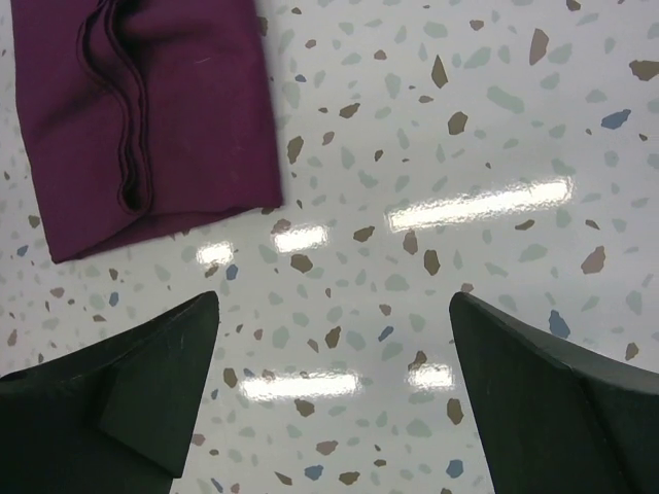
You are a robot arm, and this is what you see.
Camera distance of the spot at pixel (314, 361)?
35.4 cm
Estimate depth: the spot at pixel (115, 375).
8.1 cm
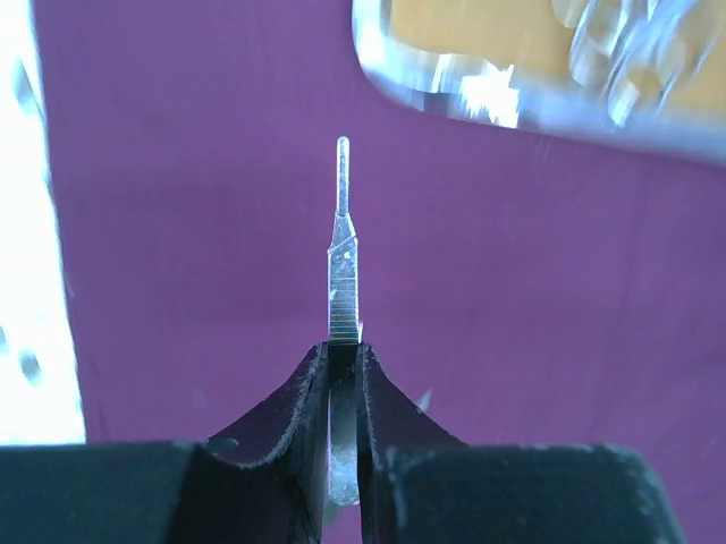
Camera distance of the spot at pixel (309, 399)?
9.7 cm
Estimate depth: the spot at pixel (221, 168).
22.7 cm
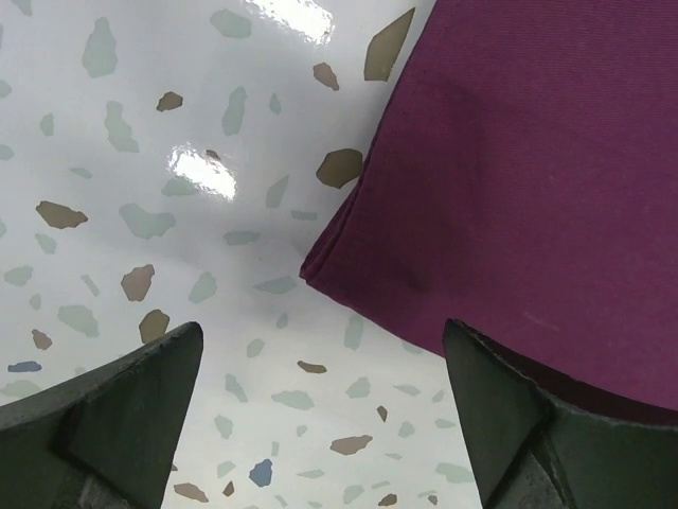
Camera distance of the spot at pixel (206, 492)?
23.0 cm
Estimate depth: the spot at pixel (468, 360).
12.1 cm
